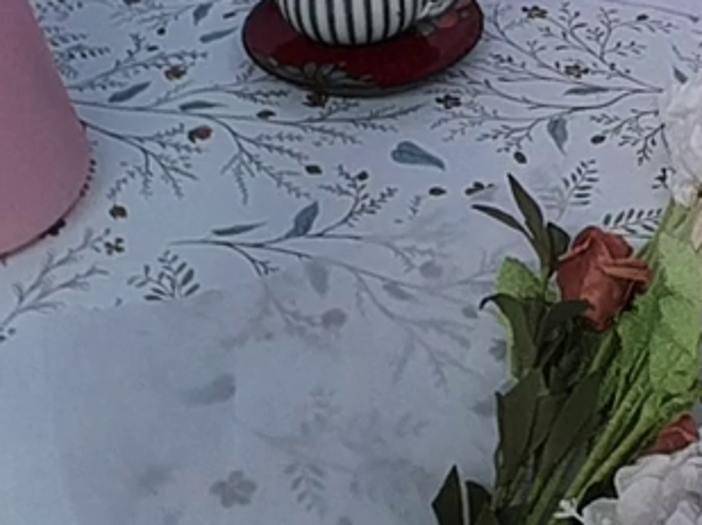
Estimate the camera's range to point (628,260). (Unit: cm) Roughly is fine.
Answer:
30 centimeters
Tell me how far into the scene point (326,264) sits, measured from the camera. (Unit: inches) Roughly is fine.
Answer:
15 inches
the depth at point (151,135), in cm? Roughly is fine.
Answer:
46 centimeters
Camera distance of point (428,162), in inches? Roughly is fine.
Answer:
17 inches
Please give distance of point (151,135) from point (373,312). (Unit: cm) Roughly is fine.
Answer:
20 centimeters
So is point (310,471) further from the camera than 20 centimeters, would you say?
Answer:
yes
